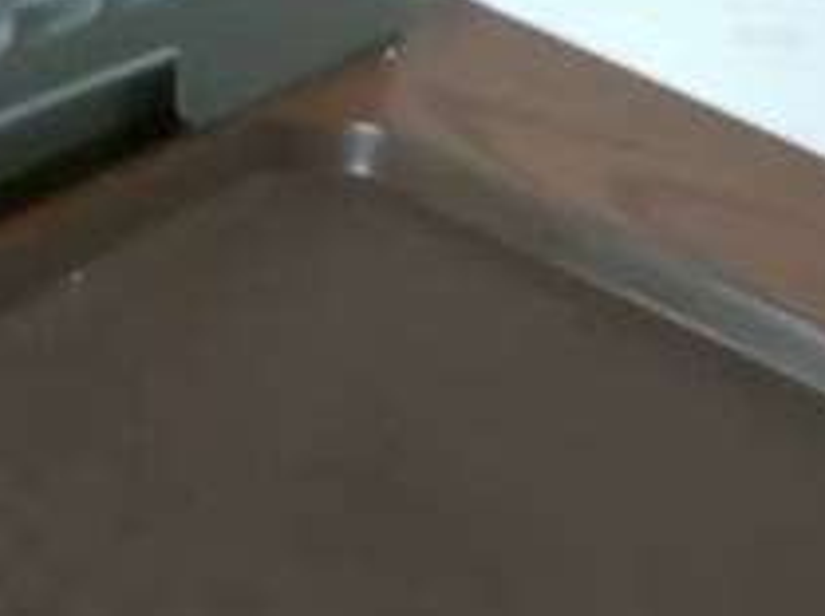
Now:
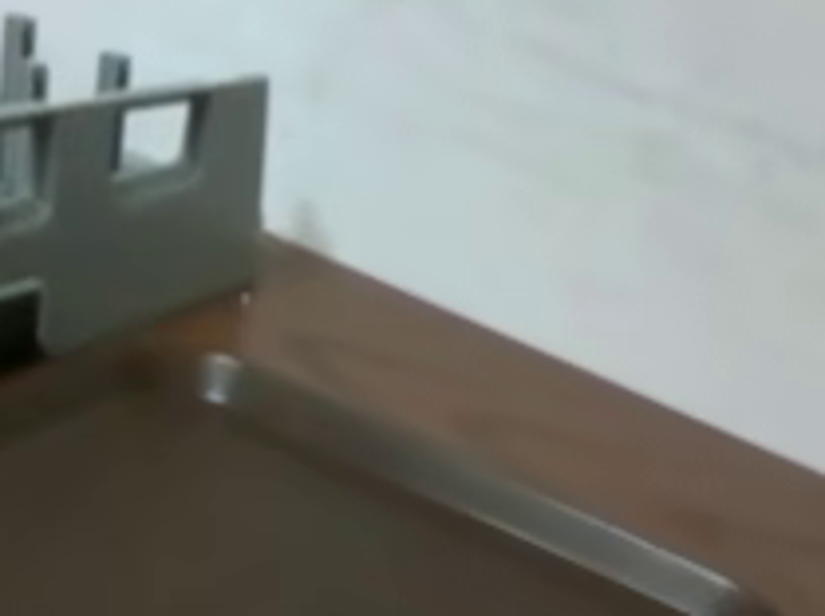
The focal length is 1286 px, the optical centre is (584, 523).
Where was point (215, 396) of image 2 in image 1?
[361, 170]
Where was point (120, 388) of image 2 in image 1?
[263, 163]
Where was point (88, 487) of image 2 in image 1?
[233, 275]
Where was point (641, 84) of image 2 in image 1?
out of view
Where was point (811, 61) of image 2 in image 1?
out of view
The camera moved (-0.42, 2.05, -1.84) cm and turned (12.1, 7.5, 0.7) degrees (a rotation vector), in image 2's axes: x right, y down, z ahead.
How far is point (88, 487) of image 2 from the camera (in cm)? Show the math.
In image 1: (233, 275)
Lens distortion: small
Corrected for the turn = (233, 275) rotated by (-12.1, -7.5, -0.7) degrees = (51, 550)
Shift in y = 550 − 487 = 63 px
Pixels from centre = 550 − 523 = 27 px
Depth = (focal length × move down − pixels from centre × move ahead) ÷ shift = (1286 × 2.05 − 27 × (-1.84)) ÷ 63 = (2636.3 − (-49.68)) ÷ 63 = 2685.98 ÷ 63 = 42.6 cm
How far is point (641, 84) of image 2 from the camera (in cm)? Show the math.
In image 1: out of view, so can't triangulate
Depth ≈ 59.7 cm
